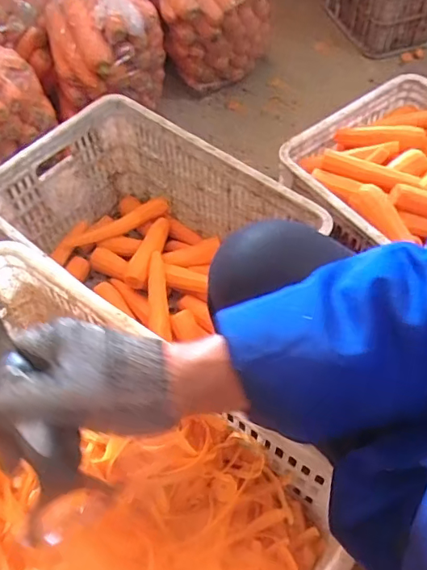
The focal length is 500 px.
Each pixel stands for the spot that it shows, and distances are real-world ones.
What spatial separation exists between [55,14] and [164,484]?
1134 mm

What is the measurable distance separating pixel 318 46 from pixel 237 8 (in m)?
0.34

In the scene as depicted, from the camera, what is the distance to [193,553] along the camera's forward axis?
1.880 ft

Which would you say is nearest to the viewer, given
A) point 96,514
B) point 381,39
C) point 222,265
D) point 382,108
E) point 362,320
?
point 362,320

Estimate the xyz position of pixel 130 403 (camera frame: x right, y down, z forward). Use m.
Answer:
(-0.051, 0.072, 0.298)

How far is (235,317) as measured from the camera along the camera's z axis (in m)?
0.35

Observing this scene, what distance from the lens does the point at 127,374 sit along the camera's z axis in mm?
301

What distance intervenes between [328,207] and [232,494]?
45.4 centimetres

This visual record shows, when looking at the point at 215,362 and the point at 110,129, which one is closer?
the point at 215,362

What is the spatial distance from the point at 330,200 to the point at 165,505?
1.669 ft

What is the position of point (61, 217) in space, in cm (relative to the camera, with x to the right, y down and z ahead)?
(-31.9, -13.9, 105.2)

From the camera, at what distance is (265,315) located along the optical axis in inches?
13.69

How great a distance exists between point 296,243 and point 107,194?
0.72m

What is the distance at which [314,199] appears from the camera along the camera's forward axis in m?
0.81

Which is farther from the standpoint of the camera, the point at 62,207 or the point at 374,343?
the point at 62,207

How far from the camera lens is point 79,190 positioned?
3.441ft

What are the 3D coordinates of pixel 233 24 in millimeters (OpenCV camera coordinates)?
(48, -639, 1292)

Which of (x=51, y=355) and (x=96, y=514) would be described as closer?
(x=51, y=355)

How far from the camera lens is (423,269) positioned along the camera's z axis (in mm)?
335

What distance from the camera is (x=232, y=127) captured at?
4.324 ft

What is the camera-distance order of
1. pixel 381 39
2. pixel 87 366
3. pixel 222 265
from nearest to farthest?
pixel 87 366 < pixel 222 265 < pixel 381 39

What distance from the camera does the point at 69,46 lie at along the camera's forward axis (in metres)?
1.19

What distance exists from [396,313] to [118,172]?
873 mm
